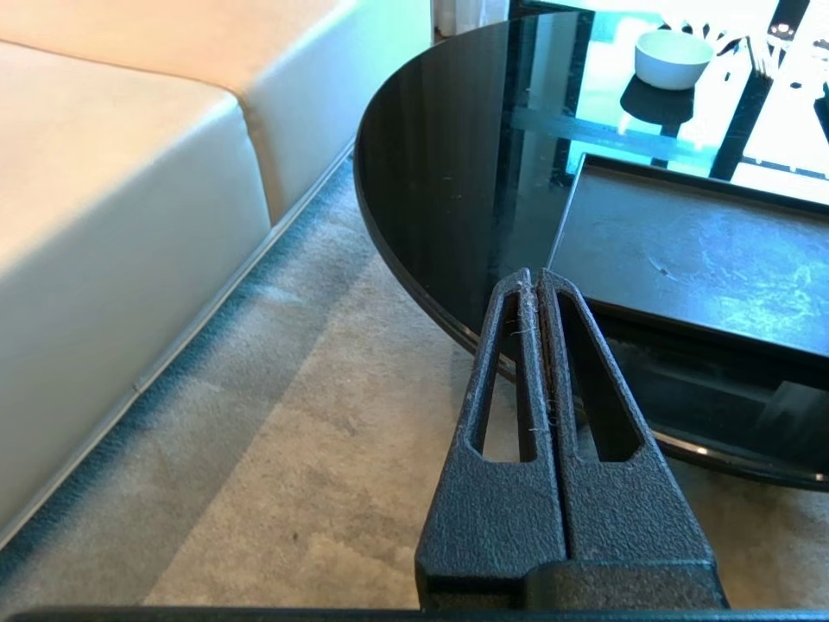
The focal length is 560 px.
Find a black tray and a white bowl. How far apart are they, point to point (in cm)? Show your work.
Black tray: pixel (763, 275), depth: about 55.2 cm
White bowl: pixel (675, 54), depth: about 87.4 cm
Gap in the image plane: about 37.2 cm
Depth gap = 87.4 - 55.2 = 32.2 cm
Distance = sqrt(gap in the image plane^2 + depth gap^2) = sqrt(37.2^2 + 32.2^2) = 49.2 cm
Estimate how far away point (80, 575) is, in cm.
74.6
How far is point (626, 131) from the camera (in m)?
0.745
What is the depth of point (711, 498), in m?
0.865
